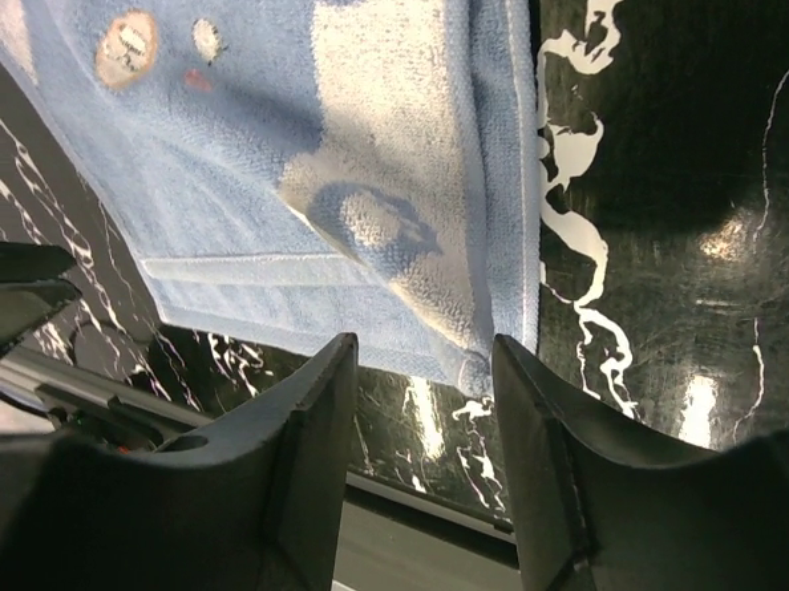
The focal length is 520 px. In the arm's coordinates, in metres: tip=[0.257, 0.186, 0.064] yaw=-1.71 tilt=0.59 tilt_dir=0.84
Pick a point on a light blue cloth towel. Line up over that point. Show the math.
Light blue cloth towel: at (299, 130)
Where the gripper would land: (447, 320)
Offset right in the image ≈ -0.071 m
Offset up in the image ≈ 0.044 m
Image right, in the arm's axes = (cos(yaw), sin(yaw)) = (cos(-1.71), sin(-1.71)) = (-0.139, -0.990)
Image up, in the arm's axes = (-sin(yaw), cos(yaw)) = (0.990, -0.139)
Move = offset right * image right + offset up * image up = -0.071 * (-0.139, -0.990) + 0.044 * (0.990, -0.139) = (0.053, 0.064) m
New position = tip + move = (0.257, 0.186) + (0.053, 0.064) = (0.310, 0.250) m
Length of the move = sqrt(0.053^2 + 0.064^2) = 0.083 m
Lined up to begin with (within 0.02 m)? 0.083 >= 0.02, so no
